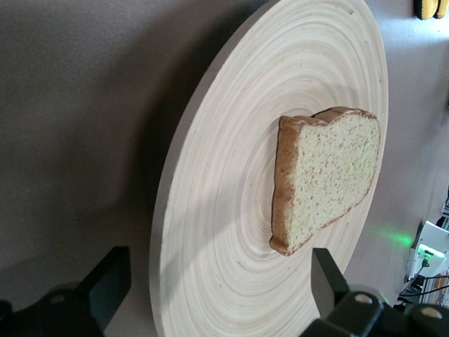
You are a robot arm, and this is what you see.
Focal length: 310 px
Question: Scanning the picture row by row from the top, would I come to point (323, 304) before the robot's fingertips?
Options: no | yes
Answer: no

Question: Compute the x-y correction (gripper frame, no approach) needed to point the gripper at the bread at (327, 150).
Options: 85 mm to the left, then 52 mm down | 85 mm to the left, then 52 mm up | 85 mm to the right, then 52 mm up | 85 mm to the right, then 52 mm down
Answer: 85 mm to the right, then 52 mm up

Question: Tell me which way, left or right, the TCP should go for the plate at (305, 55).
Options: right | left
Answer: right

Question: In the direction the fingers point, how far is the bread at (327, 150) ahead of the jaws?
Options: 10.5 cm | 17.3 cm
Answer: 10.5 cm

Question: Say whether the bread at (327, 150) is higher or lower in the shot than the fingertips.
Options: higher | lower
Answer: higher

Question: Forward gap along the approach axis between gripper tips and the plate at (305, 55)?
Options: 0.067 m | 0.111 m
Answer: 0.067 m

